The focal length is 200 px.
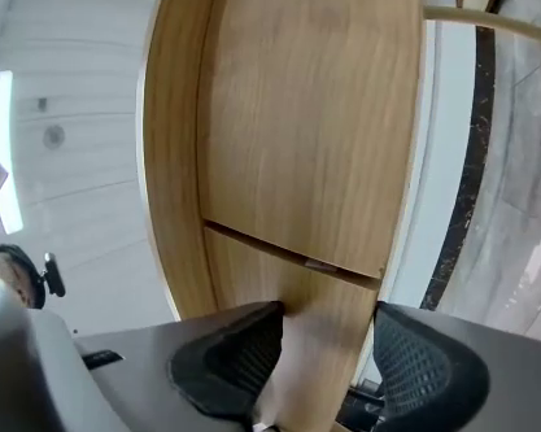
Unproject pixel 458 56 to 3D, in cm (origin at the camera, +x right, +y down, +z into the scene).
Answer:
(73.5, -68.4, 42.5)

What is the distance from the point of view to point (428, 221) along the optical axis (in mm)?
747

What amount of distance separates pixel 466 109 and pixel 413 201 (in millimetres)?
487

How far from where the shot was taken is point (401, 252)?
2.913 ft

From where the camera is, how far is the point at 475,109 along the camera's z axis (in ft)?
1.490

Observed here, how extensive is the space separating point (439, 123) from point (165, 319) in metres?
3.966

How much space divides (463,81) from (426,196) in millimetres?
558

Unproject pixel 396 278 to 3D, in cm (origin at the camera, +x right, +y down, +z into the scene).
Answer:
(70.0, 37.5, 95.3)

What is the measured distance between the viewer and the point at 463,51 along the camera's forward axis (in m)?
0.396

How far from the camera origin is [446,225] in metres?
0.680

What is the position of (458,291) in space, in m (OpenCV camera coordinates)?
(0.803, 0.361, 0.592)

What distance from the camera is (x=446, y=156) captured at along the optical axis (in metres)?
0.604

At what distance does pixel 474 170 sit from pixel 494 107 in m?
0.282

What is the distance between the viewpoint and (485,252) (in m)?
0.412

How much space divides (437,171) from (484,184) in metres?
0.222

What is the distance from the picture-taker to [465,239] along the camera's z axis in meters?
0.602

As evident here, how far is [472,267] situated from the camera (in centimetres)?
49.5

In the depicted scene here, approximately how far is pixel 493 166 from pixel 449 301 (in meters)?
0.678
